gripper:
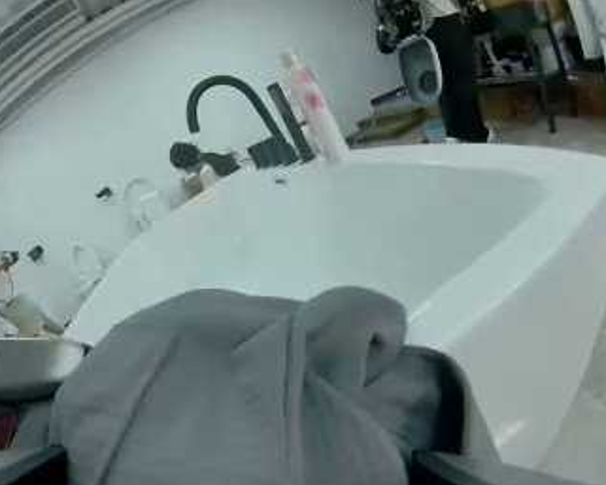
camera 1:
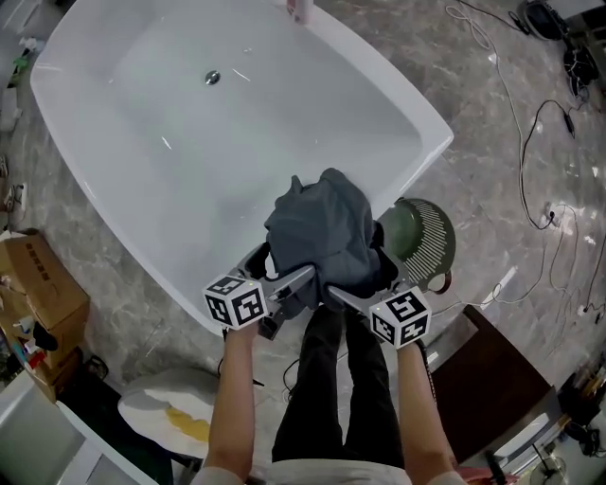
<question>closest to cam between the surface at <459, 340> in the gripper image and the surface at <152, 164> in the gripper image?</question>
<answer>surface at <459, 340> in the gripper image</answer>
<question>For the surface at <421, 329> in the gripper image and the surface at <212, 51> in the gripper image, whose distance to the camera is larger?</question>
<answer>surface at <212, 51> in the gripper image</answer>
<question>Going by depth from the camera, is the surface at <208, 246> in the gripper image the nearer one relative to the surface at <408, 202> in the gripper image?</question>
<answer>no</answer>
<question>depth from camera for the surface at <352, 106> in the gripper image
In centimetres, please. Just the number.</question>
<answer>374</answer>
